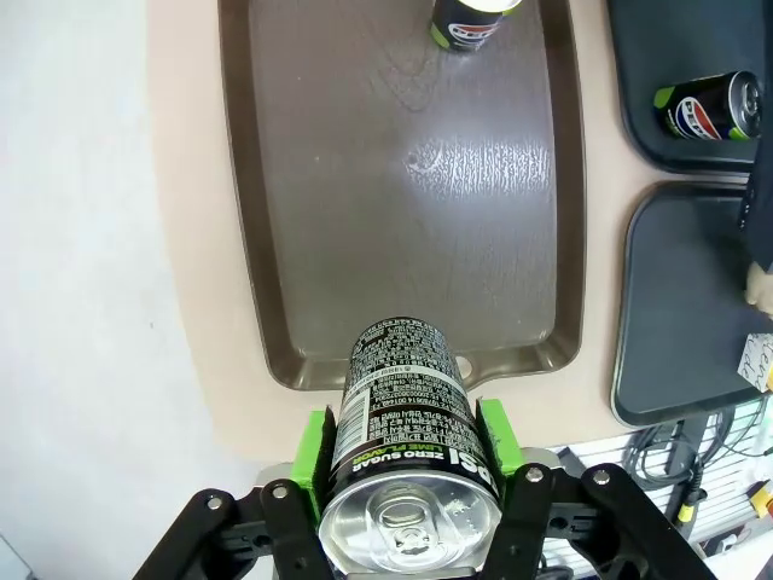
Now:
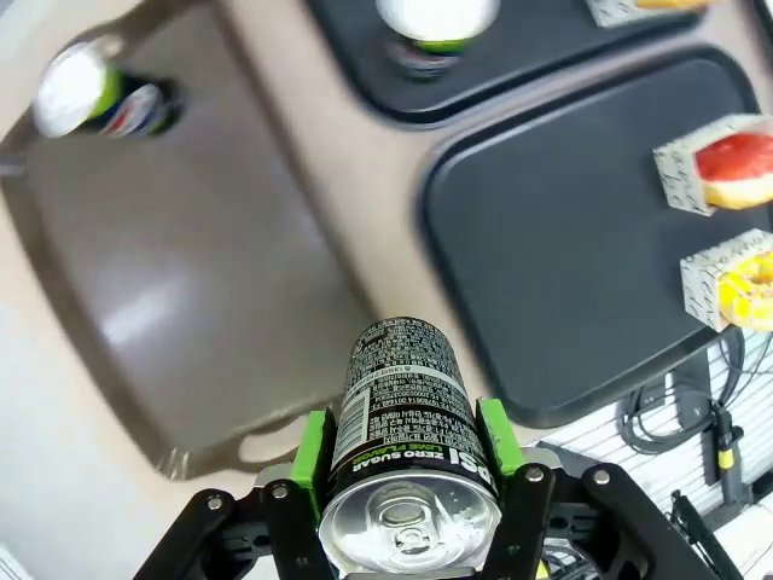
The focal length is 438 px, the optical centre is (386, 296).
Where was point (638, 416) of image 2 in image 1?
[645, 451]
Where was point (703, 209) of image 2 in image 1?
out of view
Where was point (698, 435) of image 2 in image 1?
[672, 486]
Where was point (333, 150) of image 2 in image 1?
[592, 150]
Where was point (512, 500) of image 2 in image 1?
on the gripper
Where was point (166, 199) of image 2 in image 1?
[435, 112]
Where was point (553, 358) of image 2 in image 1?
[653, 373]
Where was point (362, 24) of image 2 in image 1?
[645, 71]
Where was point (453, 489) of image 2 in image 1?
moved
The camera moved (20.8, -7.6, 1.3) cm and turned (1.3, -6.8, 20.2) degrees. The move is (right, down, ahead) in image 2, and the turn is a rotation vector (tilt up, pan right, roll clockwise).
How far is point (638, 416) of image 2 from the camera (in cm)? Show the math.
Match in image 1: (645, 451)
Lens distortion: too large to triangulate
Depth ≈ 53.0 cm
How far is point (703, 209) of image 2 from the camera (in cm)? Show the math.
Match in image 1: out of view, so can't triangulate
Depth ≈ 26.3 cm
